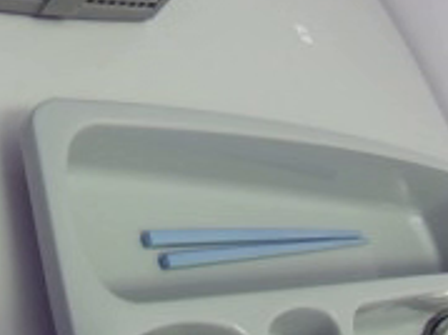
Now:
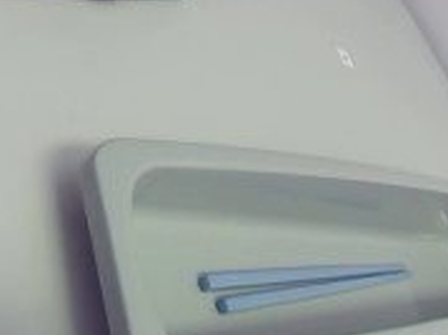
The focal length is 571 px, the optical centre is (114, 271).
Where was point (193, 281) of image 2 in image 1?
[135, 237]
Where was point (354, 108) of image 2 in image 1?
[310, 82]
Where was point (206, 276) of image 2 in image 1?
[148, 233]
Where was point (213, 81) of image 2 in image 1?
[164, 53]
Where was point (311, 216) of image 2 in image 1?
[259, 179]
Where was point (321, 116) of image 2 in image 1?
[275, 88]
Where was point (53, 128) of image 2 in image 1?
[1, 95]
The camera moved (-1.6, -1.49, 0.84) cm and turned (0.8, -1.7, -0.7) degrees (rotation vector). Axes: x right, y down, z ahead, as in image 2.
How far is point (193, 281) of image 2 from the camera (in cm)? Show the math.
Same point in image 1: (135, 237)
Lens distortion: small
With the camera's turn undone = (135, 237) rotated by (-0.8, 1.7, 0.7) degrees = (152, 245)
Disparity in x = 152 - 193 = -41 px
Pixels from centre = 152 - 114 = 38 px
Depth = (focal length * move right - pixels from centre * move ahead) / disparity = (571 * (-1.6) - 38 * 0.84) / (-41) = (-913.6 - 31.92) / (-41) = -945.52 / (-41) = 23.1 cm
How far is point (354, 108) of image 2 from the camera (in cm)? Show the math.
Same point in image 1: (310, 82)
Lens distortion: too large to triangulate
Estimated depth: about 38.7 cm
